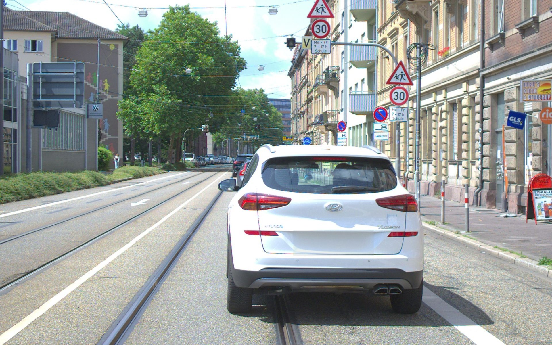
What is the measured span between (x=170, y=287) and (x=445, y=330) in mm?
3796

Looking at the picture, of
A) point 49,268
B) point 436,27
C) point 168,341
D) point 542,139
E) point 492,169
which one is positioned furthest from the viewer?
point 436,27

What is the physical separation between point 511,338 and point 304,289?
191cm

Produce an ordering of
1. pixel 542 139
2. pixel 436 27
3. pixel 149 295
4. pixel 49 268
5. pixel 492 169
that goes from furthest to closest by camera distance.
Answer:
1. pixel 436 27
2. pixel 492 169
3. pixel 542 139
4. pixel 49 268
5. pixel 149 295

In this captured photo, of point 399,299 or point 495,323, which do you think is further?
point 495,323

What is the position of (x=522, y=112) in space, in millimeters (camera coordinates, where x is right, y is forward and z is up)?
(5961, 23657, 1349)

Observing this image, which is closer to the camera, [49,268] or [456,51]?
[49,268]

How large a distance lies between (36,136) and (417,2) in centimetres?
2766

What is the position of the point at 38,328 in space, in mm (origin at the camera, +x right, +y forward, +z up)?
(-2100, 8777, -1408)

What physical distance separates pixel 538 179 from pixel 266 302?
17934mm

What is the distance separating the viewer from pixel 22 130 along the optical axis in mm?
54661

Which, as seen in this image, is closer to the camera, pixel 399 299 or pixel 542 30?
pixel 399 299

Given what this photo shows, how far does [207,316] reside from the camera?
31.6 feet

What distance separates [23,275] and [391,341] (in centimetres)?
589

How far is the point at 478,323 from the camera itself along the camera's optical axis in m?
9.40

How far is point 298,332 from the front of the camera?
8487mm

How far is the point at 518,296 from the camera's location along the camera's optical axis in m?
11.5

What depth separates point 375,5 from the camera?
175ft

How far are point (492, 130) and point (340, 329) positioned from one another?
21.3 metres

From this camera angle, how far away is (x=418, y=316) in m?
8.70

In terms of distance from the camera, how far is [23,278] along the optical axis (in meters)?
12.3

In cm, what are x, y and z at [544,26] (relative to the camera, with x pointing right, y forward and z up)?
(653, 2381, 343)

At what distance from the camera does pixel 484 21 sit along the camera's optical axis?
31.2 meters
